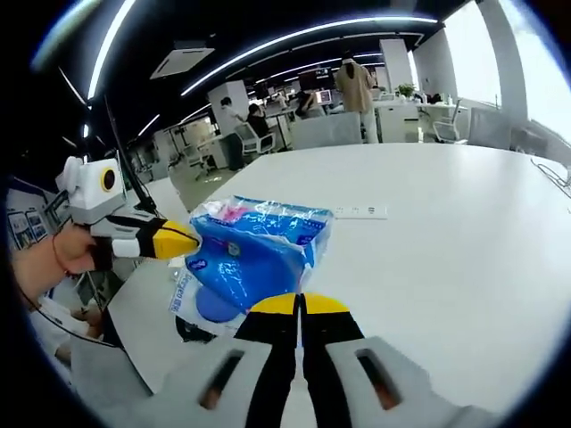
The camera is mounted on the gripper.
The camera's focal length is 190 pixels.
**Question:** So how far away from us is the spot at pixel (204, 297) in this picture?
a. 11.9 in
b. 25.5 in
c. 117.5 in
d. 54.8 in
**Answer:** a. 11.9 in

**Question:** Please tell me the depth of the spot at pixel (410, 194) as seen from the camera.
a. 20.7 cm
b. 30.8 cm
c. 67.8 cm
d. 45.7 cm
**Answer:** d. 45.7 cm

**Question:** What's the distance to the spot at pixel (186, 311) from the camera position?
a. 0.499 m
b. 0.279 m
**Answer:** b. 0.279 m

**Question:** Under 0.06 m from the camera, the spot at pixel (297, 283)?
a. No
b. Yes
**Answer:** a. No

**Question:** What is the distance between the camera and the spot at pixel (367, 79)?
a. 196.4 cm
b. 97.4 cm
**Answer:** a. 196.4 cm

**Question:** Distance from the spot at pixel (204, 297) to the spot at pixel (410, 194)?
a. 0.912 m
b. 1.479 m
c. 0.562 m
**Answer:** c. 0.562 m

